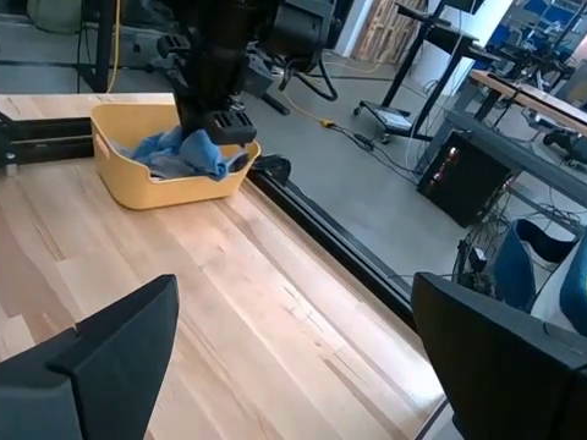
Project the fingertip-to-blue-grey cloth at x=176, y=157 vector onto the approach axis: how long is it? Tell me briefly.
About 42.8 centimetres.
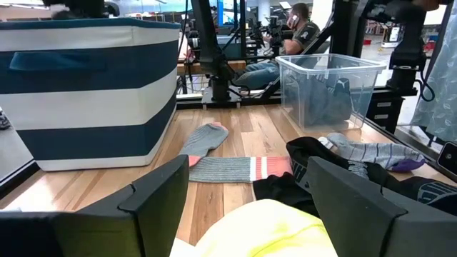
Project the fingertip-to-sock at x=397, y=158 vector onto the approach axis: how long is it? Tell me briefly.
About 26.7 centimetres.
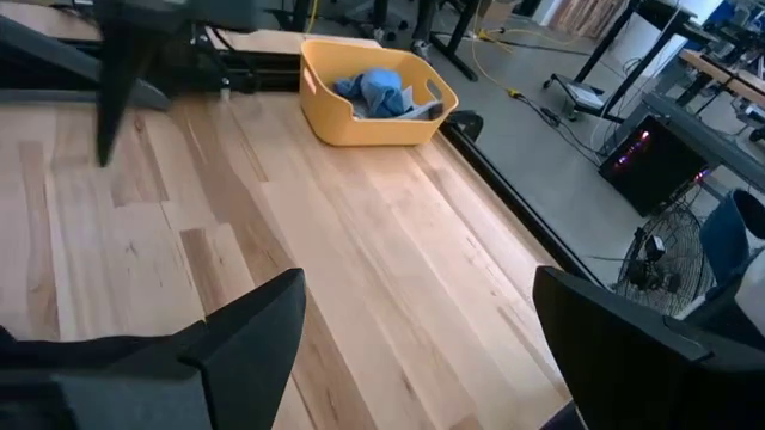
Project the fingertip-to-blue-grey cloth at x=736, y=216 vector onto the approach axis: how long is it? Tell me briefly.
About 12.8 centimetres.
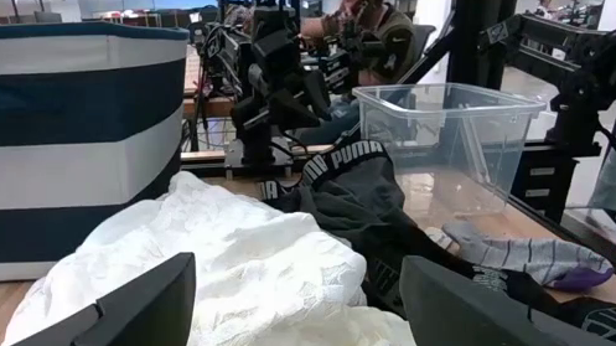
Project the fingertip-to-sock at x=559, y=263 vector onto the approach axis: how long is it? Tell me briefly.
About 26.6 centimetres.
